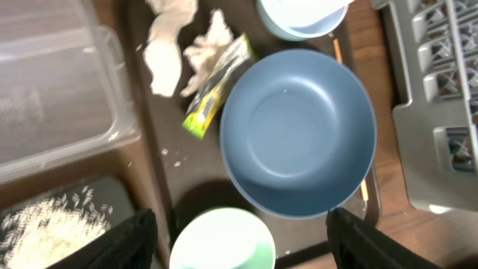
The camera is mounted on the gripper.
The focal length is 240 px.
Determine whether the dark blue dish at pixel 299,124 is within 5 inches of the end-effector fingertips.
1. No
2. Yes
1

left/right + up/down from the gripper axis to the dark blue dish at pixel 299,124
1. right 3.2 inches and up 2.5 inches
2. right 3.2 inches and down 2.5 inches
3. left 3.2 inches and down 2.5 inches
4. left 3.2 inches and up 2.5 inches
2

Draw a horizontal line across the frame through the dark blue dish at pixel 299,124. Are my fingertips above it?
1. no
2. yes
1

